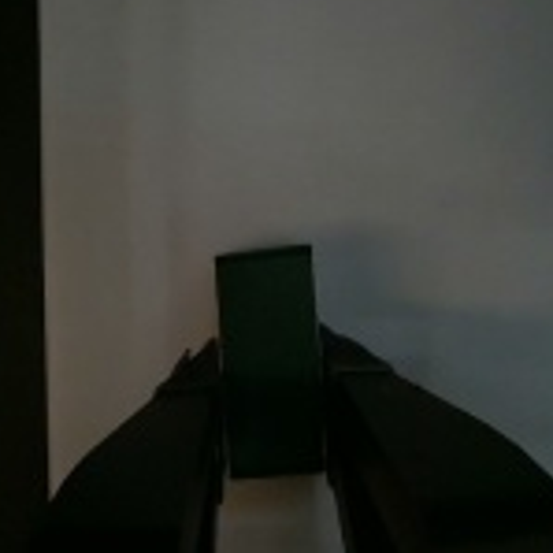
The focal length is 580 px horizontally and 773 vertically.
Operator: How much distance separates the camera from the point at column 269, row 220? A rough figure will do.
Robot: It's roughly 0.16 m from the lens.
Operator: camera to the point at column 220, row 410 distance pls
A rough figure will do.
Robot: It's roughly 0.12 m from the lens.
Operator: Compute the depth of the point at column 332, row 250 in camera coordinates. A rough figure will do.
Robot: Estimated at 0.16 m.
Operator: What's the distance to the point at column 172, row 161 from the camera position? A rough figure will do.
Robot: Roughly 0.16 m.
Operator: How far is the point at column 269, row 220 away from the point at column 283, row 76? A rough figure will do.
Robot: About 0.03 m apart.
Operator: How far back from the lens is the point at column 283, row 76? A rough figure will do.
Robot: Estimated at 0.16 m.
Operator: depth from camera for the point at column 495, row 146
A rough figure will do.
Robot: The depth is 0.15 m.
